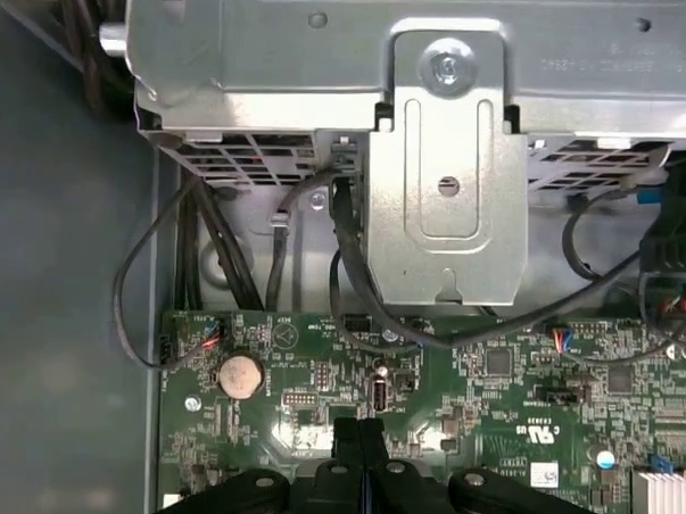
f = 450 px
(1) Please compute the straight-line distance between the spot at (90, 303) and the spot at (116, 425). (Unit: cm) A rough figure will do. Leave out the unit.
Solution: 6
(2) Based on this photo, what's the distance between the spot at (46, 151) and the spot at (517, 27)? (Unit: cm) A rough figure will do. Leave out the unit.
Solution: 15
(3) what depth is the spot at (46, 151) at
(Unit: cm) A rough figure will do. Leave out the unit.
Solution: 13
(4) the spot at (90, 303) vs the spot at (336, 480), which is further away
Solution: spot at (90, 303)
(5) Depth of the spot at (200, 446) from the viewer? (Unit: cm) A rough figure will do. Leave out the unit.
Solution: 21
